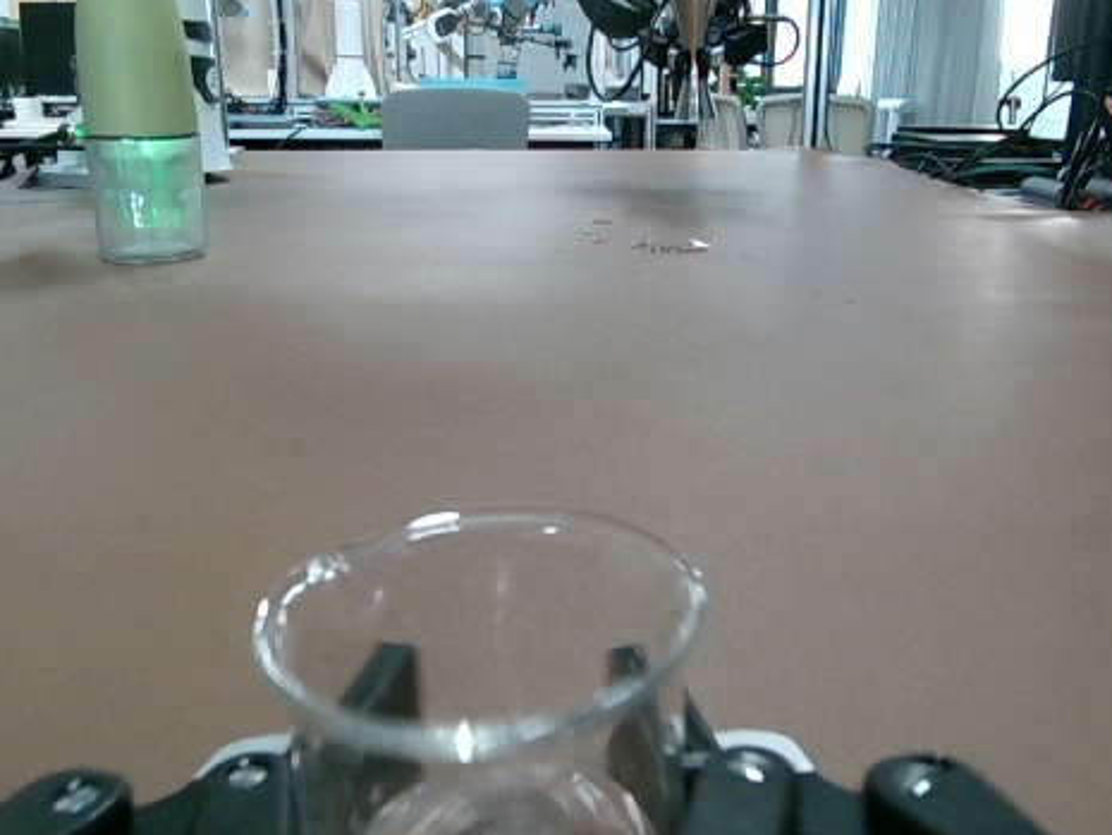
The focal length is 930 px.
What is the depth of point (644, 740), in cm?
13.1
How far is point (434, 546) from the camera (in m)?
0.185
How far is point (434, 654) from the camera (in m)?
0.167
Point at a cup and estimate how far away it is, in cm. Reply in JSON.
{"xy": [474, 663], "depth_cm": 16.8}
